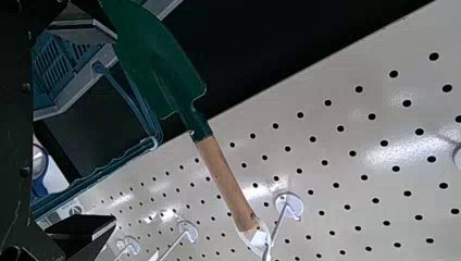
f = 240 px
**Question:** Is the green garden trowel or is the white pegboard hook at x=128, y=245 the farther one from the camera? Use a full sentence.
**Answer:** Between the green garden trowel and the white pegboard hook at x=128, y=245, the more distant from the lens is the white pegboard hook.

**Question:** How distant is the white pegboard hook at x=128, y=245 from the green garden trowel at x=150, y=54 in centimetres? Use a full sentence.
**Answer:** From the green garden trowel at x=150, y=54 to the white pegboard hook at x=128, y=245 it is 38 cm.

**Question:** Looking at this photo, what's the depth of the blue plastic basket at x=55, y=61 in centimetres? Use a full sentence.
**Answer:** The range from the camera to the blue plastic basket at x=55, y=61 is 31 cm.

